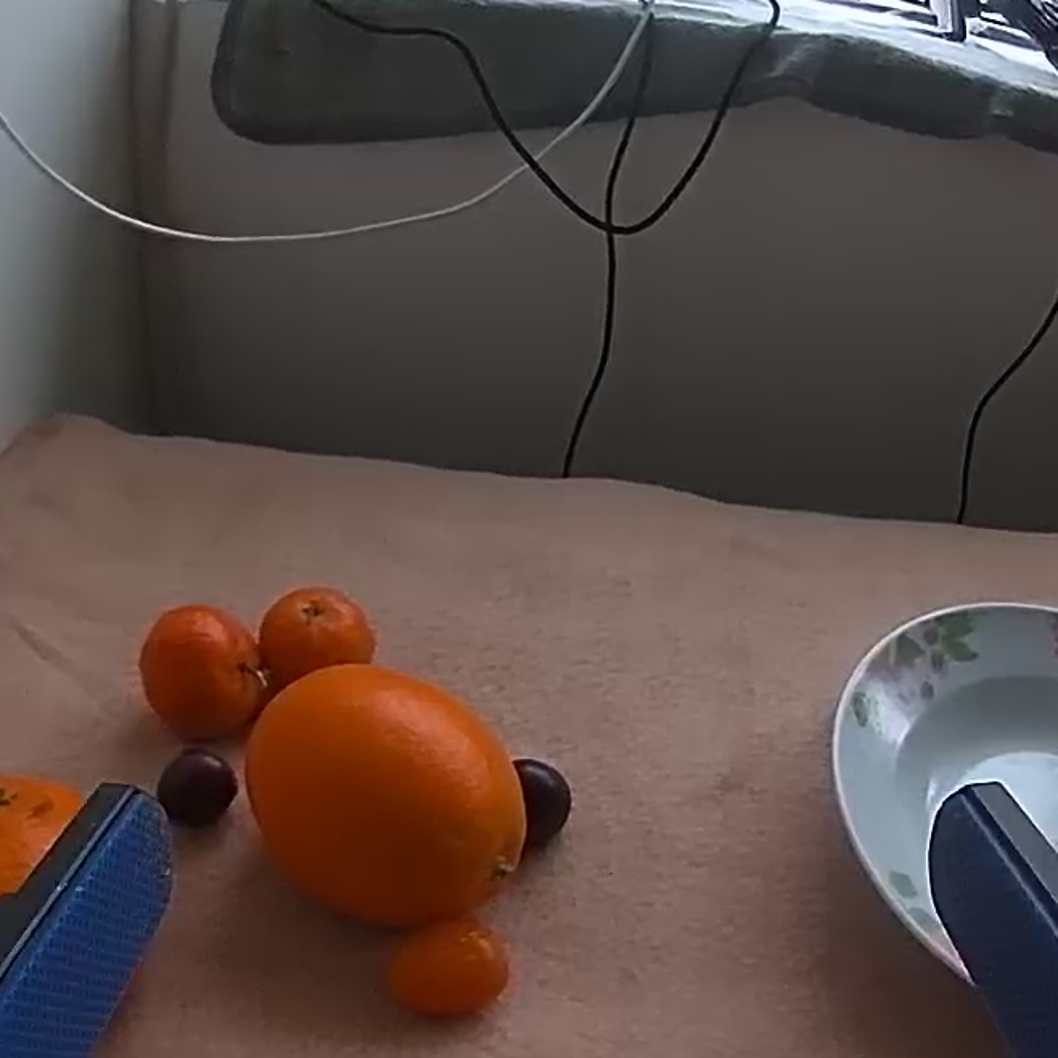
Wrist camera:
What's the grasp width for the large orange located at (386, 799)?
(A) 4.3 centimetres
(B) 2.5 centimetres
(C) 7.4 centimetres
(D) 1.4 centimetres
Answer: (C)
